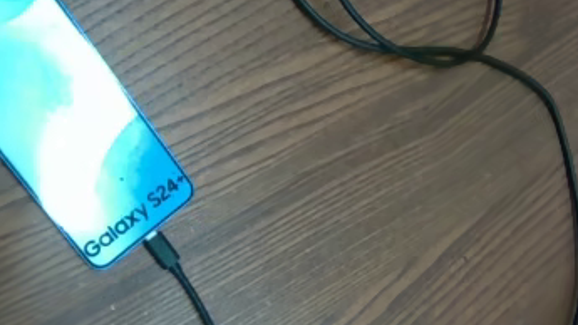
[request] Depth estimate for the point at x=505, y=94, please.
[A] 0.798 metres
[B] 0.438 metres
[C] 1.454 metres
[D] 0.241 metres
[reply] B
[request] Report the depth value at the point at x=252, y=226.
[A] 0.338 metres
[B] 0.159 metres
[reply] A
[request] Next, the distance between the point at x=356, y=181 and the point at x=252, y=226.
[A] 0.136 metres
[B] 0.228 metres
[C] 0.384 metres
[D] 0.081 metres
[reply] D
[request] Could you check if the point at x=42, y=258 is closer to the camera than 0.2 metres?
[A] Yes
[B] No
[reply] B
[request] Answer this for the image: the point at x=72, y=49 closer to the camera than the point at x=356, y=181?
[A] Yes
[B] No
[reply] A
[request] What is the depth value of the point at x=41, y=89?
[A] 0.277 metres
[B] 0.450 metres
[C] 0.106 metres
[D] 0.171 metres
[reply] A
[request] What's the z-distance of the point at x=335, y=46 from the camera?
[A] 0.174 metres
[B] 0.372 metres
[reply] B
